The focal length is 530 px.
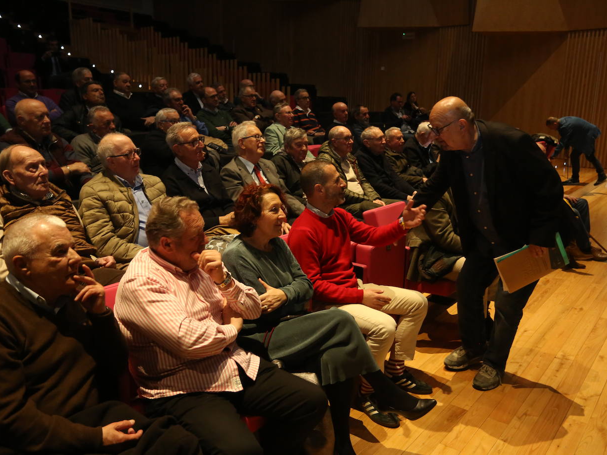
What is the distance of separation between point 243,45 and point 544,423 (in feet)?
36.0

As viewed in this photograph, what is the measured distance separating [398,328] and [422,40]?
9.48m

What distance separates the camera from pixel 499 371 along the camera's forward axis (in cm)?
260

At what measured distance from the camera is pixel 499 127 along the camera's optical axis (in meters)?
2.32

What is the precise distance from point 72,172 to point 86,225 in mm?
813

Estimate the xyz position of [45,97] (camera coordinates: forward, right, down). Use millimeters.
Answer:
(4704, -2288, -1152)

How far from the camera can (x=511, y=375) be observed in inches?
105

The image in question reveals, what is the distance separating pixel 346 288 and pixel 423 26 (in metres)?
9.30

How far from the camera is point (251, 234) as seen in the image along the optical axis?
2.08 metres

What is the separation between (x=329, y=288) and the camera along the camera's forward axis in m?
2.26

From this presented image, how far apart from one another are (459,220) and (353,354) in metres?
0.95

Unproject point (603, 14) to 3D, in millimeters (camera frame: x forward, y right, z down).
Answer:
(8727, 4896, -3482)

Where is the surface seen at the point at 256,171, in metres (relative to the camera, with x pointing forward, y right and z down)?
(3.65, -0.32, -0.38)

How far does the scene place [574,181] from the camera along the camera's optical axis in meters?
7.96

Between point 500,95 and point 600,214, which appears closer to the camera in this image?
point 600,214

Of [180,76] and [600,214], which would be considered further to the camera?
[180,76]

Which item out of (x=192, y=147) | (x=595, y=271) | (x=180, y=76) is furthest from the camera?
(x=180, y=76)

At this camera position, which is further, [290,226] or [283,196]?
[290,226]

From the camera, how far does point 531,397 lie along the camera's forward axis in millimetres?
2489

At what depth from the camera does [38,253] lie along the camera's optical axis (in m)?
1.44

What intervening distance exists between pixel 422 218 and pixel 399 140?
253 centimetres

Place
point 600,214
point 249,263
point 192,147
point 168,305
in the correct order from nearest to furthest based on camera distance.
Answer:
point 168,305, point 249,263, point 192,147, point 600,214

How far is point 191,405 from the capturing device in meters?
1.61
